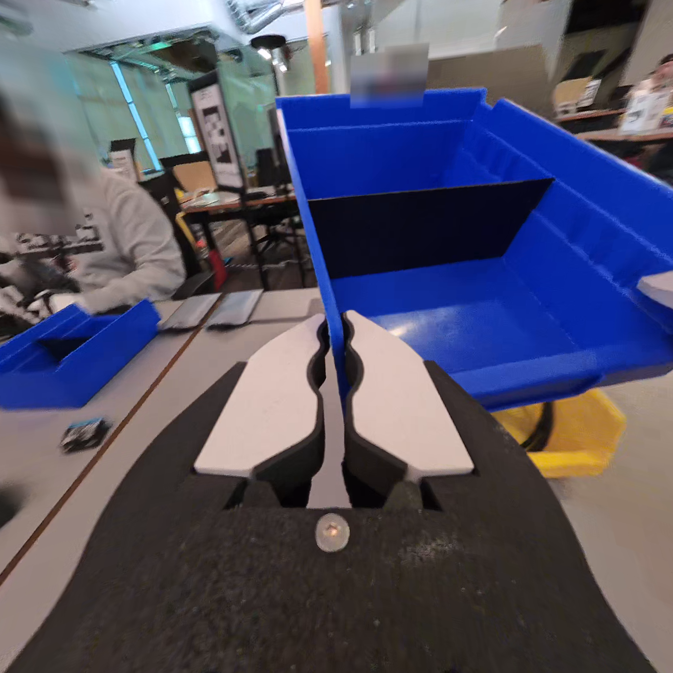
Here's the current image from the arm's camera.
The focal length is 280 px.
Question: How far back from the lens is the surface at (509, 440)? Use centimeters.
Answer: roughly 6.9 cm

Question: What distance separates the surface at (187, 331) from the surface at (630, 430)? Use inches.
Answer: roughly 34.4 in

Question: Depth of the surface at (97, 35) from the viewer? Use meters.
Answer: roughly 3.894 m

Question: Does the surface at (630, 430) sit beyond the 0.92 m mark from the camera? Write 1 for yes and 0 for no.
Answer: 0

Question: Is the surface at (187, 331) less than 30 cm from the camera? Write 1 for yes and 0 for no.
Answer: 0

